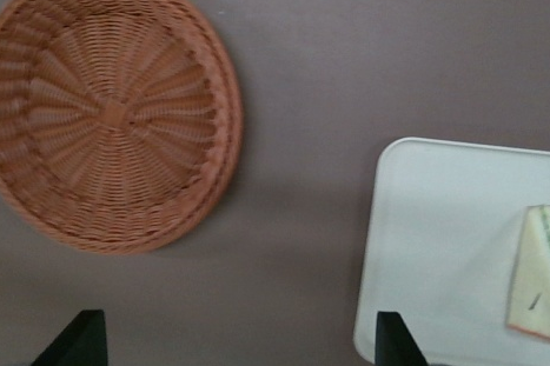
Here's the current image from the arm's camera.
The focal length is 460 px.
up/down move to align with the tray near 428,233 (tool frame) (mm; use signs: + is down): +74
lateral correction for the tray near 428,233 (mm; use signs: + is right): +179
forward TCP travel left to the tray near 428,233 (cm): 33
